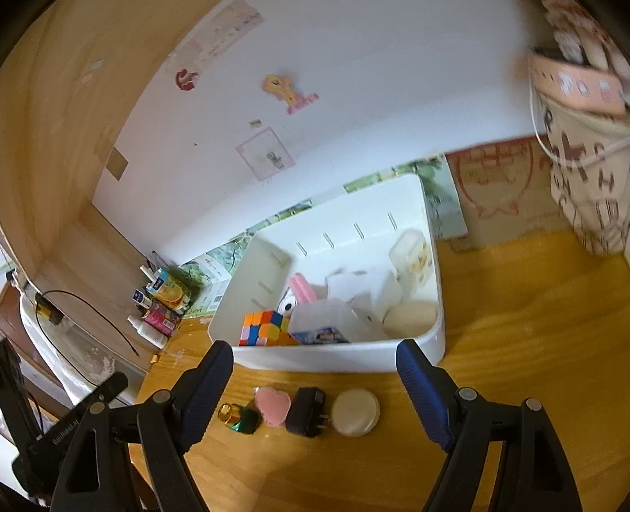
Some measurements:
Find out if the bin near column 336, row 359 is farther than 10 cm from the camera Yes
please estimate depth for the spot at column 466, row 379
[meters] 0.189 m
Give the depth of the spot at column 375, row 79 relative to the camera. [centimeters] 24.2 cm
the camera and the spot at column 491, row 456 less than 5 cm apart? No
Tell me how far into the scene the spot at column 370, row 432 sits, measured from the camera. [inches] 8.0 in
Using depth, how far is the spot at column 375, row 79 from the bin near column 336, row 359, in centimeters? 31.5 cm
